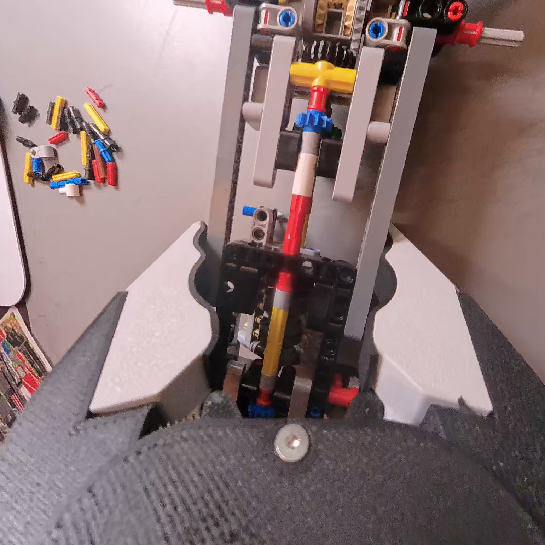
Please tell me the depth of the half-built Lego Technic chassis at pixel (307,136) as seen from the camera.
4.1 in

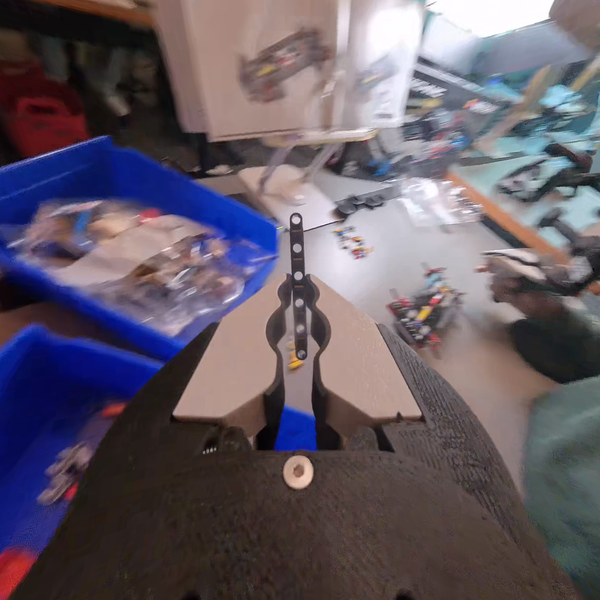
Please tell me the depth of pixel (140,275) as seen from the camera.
11.0 in

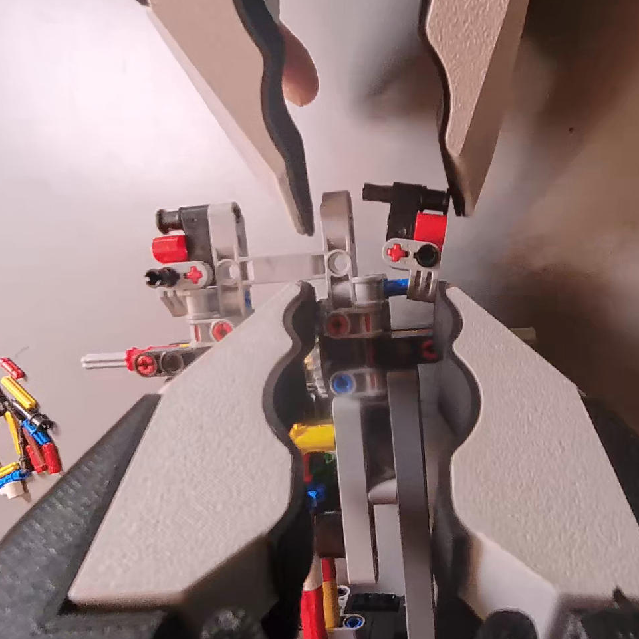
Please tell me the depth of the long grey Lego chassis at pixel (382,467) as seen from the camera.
5.9 in

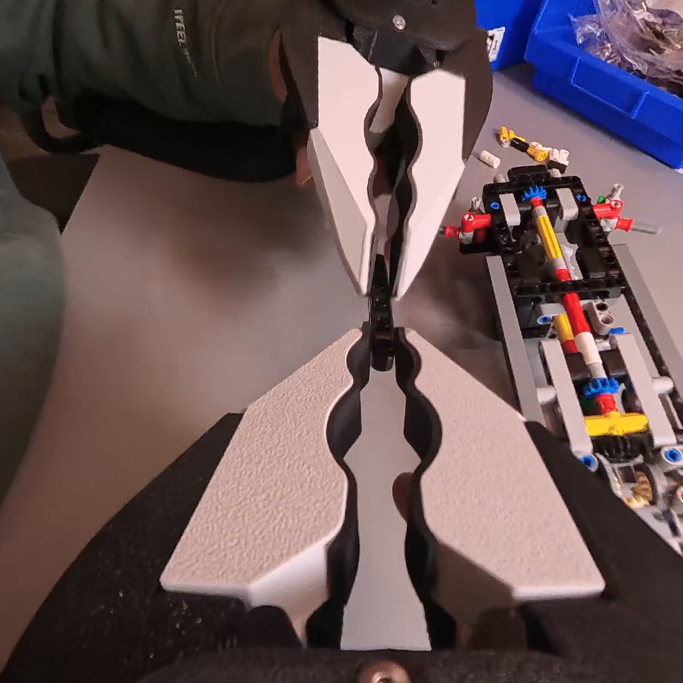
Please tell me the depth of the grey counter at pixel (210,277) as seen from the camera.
11.0 in

